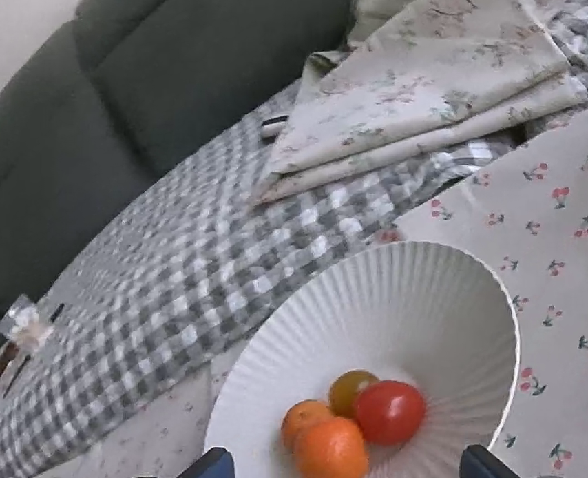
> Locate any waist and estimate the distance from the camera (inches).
I'd need a view that shows the waist, and this one doesn't.
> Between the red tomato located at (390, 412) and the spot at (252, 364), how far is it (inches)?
Roughly 5.3 in in a straight line.
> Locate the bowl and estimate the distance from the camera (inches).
(416, 305), 12.2 in
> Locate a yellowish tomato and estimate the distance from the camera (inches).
(351, 391), 11.4 in
